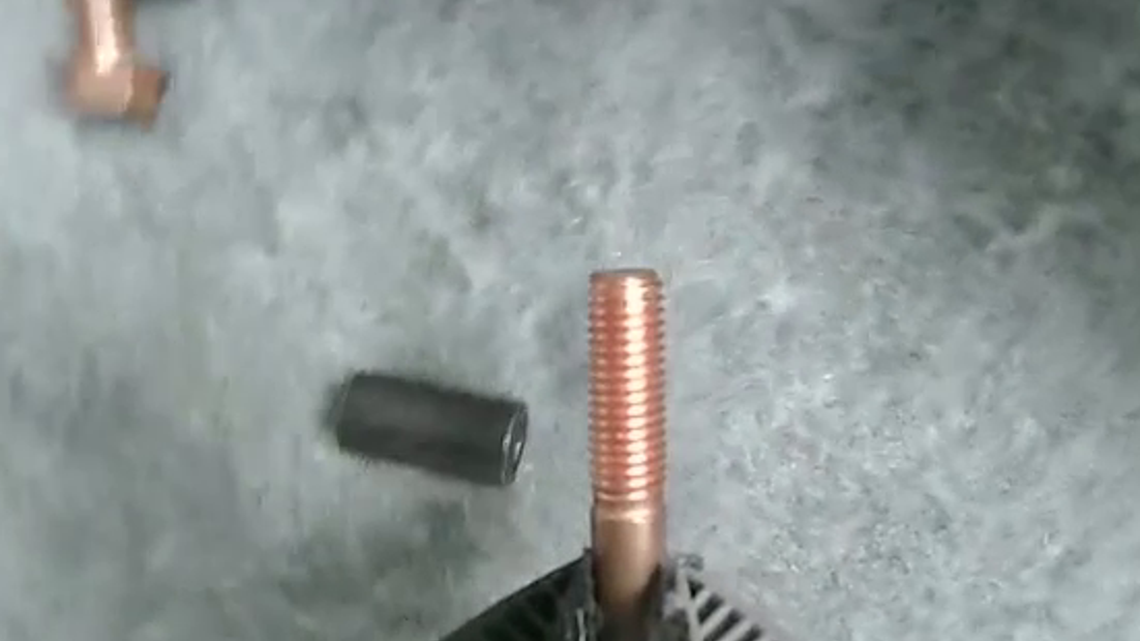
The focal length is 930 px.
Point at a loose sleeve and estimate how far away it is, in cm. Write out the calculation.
Position in the image: (427, 429)
Endpoints: (414, 468), (435, 382)
Apparent size = √((435 - 414)² + (468 - 382)²) = 89 px
Real size ≈ 1.8 cm
Distance = focal length · real size / apparent size = 930 · 1.8 / 89 = 18.8 cm
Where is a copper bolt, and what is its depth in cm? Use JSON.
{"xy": [627, 389], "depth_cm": 11.7}
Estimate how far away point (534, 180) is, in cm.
17.6
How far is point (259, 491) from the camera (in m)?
0.205
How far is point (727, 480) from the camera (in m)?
0.190
